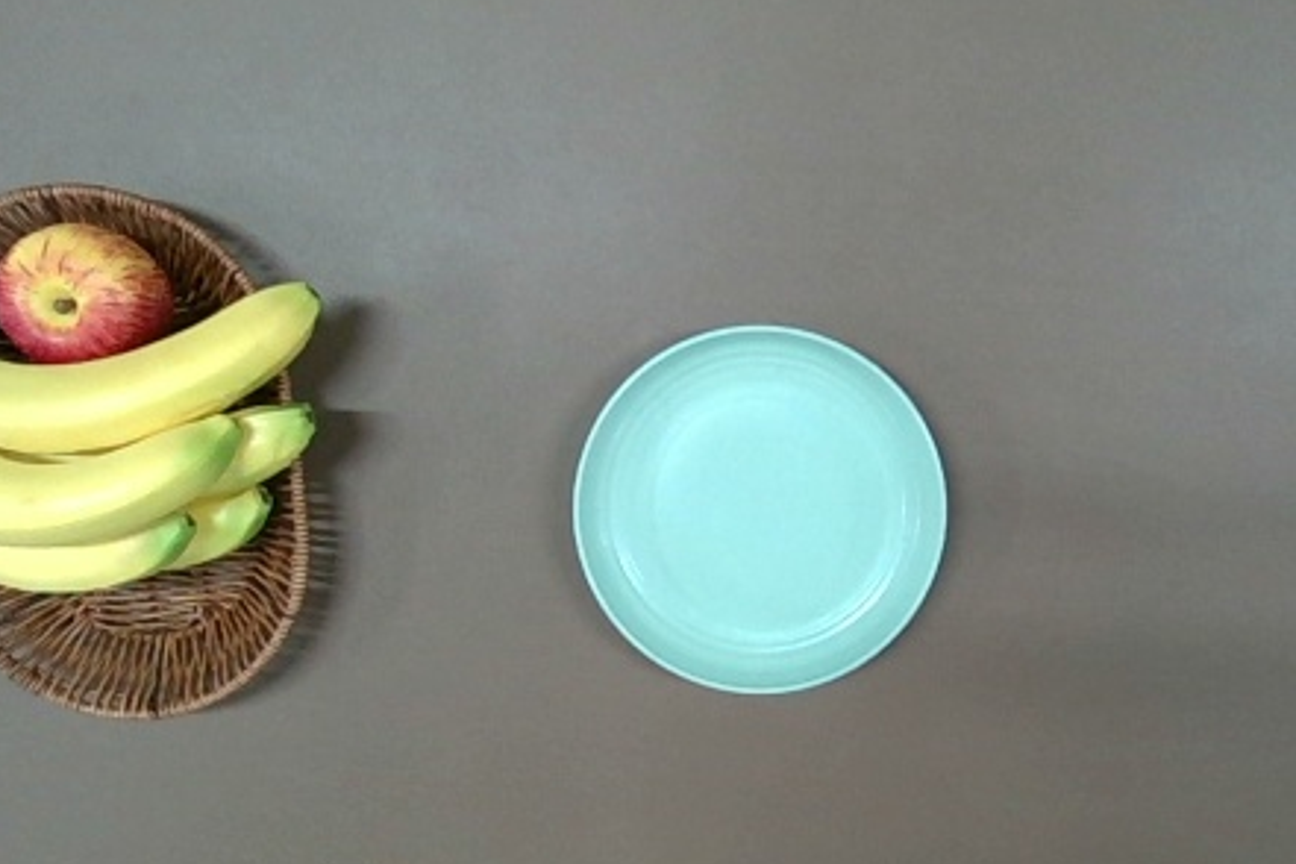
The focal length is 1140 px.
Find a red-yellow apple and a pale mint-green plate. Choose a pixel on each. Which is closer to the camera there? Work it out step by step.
Red-yellow apple: pixel (83, 292), depth ~ 53.7 cm
Pale mint-green plate: pixel (762, 492), depth ~ 62.7 cm
Compare the depths: 53.7 < 62.7
Closer: red-yellow apple
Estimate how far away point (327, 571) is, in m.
0.63
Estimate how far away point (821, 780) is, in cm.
65.7
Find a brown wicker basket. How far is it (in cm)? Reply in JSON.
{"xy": [160, 645], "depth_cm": 62.8}
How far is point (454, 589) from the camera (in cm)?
63.6
